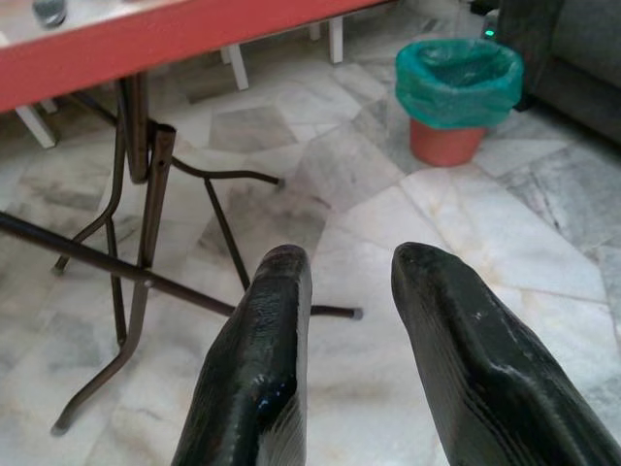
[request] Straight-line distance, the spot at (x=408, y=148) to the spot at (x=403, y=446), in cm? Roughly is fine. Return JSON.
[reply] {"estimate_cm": 83}
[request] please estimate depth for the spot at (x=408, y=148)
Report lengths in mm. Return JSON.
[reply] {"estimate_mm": 1195}
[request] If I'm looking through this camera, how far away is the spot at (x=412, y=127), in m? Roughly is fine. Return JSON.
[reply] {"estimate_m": 1.12}
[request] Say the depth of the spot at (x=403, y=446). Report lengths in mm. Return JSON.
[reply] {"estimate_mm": 703}
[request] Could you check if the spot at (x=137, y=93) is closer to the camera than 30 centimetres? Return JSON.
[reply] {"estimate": false}
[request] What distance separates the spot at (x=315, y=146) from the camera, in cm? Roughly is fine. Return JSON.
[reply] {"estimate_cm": 125}
